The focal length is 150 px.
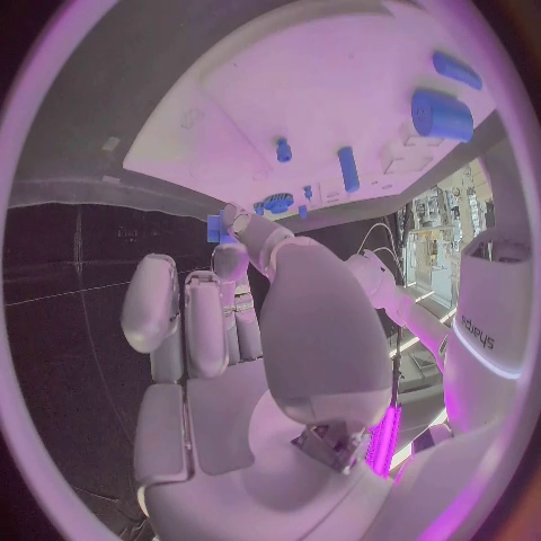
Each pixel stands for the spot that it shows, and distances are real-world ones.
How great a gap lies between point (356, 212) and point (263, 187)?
44.5 centimetres

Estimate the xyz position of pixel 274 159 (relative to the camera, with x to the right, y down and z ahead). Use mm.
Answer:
(9, -93, 143)

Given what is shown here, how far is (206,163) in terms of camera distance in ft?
0.481

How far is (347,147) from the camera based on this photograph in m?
0.124

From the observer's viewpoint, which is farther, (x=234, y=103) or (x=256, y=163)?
(x=256, y=163)

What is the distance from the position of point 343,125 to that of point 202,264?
0.839m

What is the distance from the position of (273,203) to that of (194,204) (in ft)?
0.477

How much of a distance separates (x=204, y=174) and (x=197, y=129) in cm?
6.8

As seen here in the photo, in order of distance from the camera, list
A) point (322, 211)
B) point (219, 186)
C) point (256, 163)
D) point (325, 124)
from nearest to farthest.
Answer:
point (325, 124) < point (256, 163) < point (219, 186) < point (322, 211)

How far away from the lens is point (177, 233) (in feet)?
2.262

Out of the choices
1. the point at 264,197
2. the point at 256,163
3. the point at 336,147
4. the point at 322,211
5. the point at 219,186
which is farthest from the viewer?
the point at 322,211

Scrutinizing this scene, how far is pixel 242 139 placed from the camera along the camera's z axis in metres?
0.123

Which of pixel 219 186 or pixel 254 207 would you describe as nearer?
pixel 219 186

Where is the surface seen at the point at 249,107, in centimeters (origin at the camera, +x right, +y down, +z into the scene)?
(-1.1, -8.6, 7.8)

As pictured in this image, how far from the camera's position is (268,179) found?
0.685 feet

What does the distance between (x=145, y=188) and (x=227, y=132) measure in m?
0.136

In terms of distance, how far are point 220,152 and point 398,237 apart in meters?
0.915

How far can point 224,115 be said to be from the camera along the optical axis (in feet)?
0.303

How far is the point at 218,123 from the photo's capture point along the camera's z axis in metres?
0.098

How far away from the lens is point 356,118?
89 mm

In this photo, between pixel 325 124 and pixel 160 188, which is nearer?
pixel 325 124

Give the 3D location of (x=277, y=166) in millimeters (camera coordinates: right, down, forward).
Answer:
(14, -95, 158)

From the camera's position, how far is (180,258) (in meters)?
0.713
